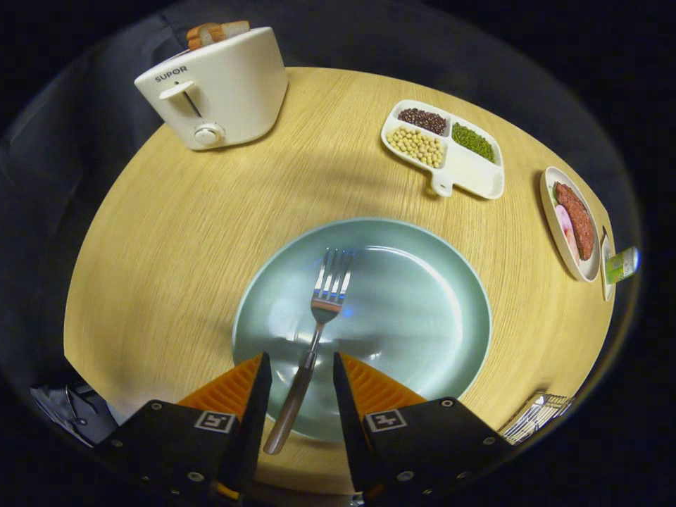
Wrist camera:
How far away from the viewer does the point at <474, 274> sit? (Unit: centimeters) Answer in JSON.
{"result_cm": 16.7}

In terms of distance from the camera, by what margin does the point at <462, 143> exceed the pale green plate seen at <409, 281>? (Unit: centimeters) Answer in JSON.
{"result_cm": 5.1}

Where along the depth axis is the point at <214, 408>, counting from the camera? (Unit: centimeters) Answer in JSON.
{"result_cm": 6.5}

Distance from the pale green plate seen at <409, 281> to the point at <214, 408>? (Unit: centimeters) Answer in JSON.
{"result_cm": 17.2}

For the point at <170, 285> and the point at <325, 141>, which is farther from the camera? Answer in JSON.
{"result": "point at <325, 141>"}

Camera distance of the metal fork seen at <317, 331>? (Unit: centimeters) Answer in JSON.
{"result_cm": 17.2}

Say whether the point at <406, 327> is located less than 8.3 cm from the camera that shot this. Answer in JSON.
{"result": false}

What distance is the point at <217, 120> from the camera at? (Unit: centimeters) Answer in JSON.
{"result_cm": 18.0}

